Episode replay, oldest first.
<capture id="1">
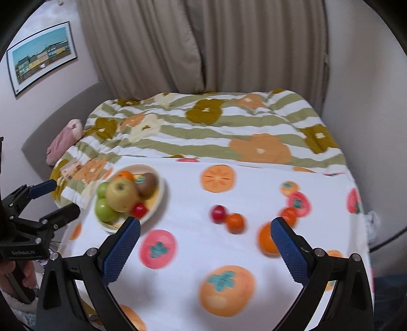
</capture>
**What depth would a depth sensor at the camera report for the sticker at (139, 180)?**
330 mm

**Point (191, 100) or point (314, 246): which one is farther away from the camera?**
point (191, 100)

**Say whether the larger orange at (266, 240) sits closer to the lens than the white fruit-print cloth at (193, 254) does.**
yes

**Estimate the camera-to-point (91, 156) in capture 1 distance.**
834 mm

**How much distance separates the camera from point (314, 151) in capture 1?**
598 mm

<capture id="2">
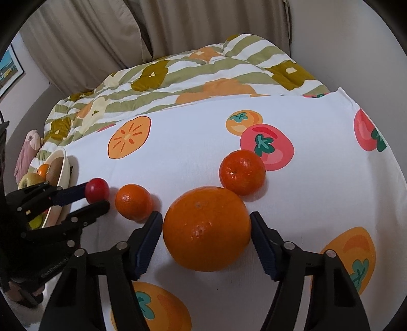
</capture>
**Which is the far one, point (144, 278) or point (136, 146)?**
point (136, 146)

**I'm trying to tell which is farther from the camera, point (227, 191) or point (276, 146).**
point (276, 146)

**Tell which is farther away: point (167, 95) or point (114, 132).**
point (167, 95)

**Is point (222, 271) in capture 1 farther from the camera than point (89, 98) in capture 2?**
no

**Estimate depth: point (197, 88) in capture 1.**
1094 mm

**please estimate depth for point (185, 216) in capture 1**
309 mm

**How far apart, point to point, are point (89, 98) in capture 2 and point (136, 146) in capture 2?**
1217 mm

